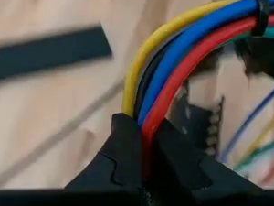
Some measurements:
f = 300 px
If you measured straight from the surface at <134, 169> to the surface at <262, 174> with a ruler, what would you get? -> 14.4 inches
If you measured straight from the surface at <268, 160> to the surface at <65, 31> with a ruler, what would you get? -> 12.5 inches
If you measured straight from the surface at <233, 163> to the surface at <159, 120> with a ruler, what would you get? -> 12.6 inches
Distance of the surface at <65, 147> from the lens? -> 13.3 inches
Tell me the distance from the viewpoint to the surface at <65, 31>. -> 15.3 inches
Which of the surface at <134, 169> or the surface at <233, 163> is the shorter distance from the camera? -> The surface at <134, 169>
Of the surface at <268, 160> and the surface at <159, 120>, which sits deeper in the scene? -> The surface at <268, 160>
